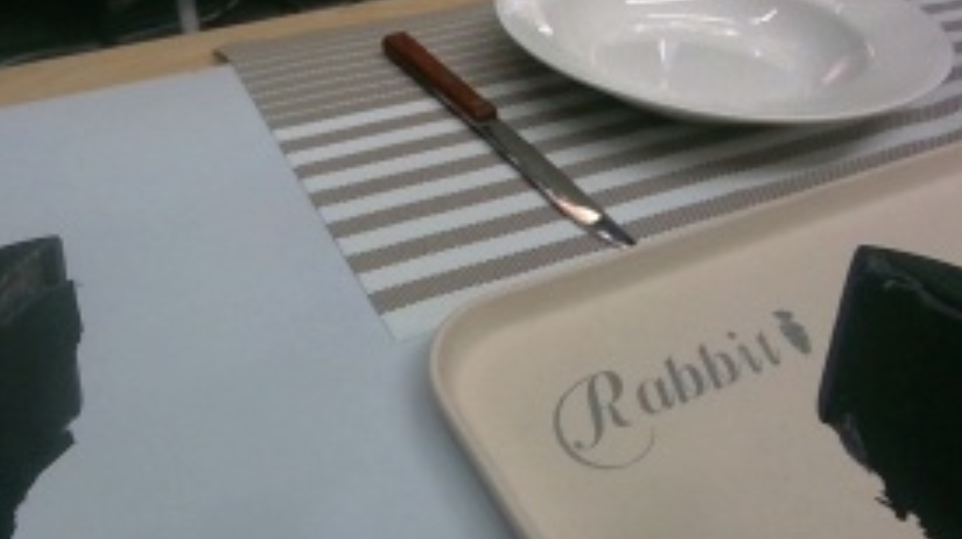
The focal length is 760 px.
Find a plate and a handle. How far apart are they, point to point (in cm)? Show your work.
Plate: at (715, 33), depth ≈ 42.6 cm
Handle: at (407, 50), depth ≈ 40.9 cm
Offset across the image ≈ 17.4 cm
Depth offset = 42.6 - 40.9 = 1.7 cm
Total distance = sqrt(offset across the image^2 + depth offset^2) = sqrt(17.4^2 + 1.7^2) = 17.5 cm
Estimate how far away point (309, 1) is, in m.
2.080
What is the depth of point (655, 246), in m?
0.272
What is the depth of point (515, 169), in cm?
33.4
